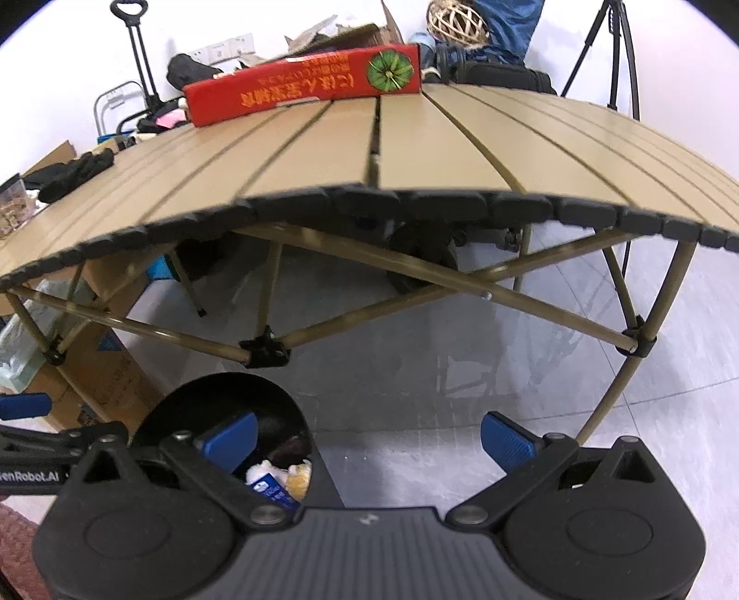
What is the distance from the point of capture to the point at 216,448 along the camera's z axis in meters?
0.093

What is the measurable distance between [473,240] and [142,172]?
3.067 feet

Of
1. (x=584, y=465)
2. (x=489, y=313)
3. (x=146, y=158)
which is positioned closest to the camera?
(x=584, y=465)

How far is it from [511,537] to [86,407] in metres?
0.692

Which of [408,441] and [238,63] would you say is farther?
[238,63]

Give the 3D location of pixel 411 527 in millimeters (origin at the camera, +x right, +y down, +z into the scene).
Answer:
(7, 34, 53)

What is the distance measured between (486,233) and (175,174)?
3.235 feet

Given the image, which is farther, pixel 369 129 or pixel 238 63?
pixel 238 63

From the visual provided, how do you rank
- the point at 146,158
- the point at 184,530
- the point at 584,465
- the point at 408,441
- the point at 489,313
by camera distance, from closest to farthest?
the point at 184,530
the point at 584,465
the point at 146,158
the point at 408,441
the point at 489,313

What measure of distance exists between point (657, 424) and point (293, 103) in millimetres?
865

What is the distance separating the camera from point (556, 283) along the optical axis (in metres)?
0.836

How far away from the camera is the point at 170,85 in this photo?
83.9cm

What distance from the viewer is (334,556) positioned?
46 millimetres

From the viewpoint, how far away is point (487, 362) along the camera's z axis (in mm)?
679

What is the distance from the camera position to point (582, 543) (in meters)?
0.042

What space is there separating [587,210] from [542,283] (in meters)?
0.823

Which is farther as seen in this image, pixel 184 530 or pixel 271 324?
pixel 271 324

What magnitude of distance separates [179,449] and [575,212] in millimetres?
159

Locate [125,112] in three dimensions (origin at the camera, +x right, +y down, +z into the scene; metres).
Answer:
(-1.006, -0.903, 0.900)

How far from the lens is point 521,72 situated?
1.928ft

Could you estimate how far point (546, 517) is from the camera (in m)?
0.051

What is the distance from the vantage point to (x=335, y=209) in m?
0.125

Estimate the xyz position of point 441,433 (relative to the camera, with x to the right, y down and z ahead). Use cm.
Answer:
(12.2, 17.5, 58.0)
